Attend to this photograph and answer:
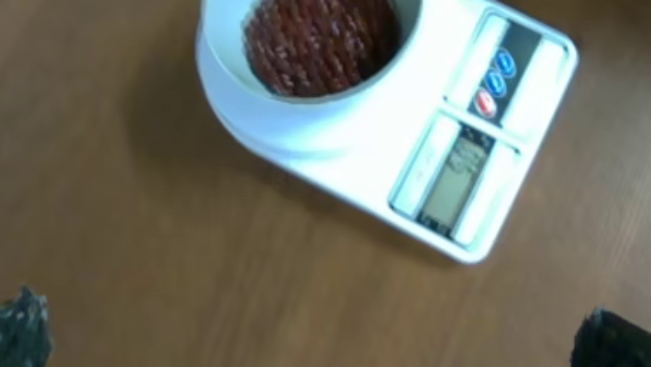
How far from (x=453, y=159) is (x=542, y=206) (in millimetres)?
62

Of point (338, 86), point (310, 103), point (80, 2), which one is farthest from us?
point (80, 2)

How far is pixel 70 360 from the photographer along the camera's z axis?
362 mm

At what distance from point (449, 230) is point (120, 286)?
0.689 ft

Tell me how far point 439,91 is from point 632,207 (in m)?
0.13

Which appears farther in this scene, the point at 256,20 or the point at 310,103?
the point at 256,20

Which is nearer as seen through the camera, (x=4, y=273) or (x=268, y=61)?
(x=268, y=61)

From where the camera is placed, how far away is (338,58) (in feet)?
1.06

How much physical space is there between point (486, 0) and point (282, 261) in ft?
0.68

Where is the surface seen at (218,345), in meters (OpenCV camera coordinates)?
(-0.065, 0.098, 0.351)

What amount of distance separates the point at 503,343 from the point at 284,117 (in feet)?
0.59

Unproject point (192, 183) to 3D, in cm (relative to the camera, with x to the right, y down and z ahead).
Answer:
(-8.8, -0.1, 37.6)

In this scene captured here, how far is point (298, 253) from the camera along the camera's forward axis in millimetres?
356

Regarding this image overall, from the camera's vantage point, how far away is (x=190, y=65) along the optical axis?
0.39 meters

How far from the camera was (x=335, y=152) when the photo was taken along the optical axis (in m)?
0.34

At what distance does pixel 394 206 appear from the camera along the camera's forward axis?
0.33 meters

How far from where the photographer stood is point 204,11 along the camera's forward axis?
29.9 centimetres

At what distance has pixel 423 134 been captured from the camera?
13.33 inches

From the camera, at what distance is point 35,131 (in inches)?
15.74

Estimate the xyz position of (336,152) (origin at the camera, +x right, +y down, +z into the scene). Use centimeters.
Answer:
(0.7, -1.9, 33.7)

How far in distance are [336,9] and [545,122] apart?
0.467 ft

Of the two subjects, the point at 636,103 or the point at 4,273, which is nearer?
the point at 636,103

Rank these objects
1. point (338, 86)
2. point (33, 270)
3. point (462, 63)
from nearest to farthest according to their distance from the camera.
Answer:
point (338, 86)
point (462, 63)
point (33, 270)
